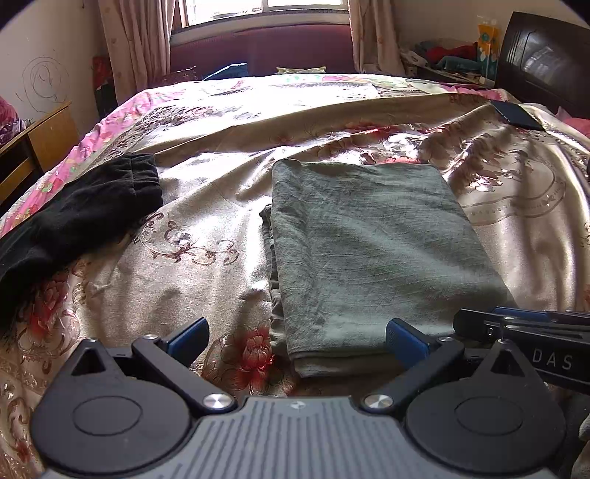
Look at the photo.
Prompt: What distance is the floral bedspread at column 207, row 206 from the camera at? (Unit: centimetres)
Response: 29.9

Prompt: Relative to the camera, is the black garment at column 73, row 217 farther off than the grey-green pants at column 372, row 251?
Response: yes

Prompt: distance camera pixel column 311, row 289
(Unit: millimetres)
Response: 176

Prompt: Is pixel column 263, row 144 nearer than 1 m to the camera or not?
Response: yes

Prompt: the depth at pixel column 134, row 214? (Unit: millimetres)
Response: 279

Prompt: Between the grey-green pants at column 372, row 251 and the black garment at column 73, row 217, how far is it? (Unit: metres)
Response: 0.336

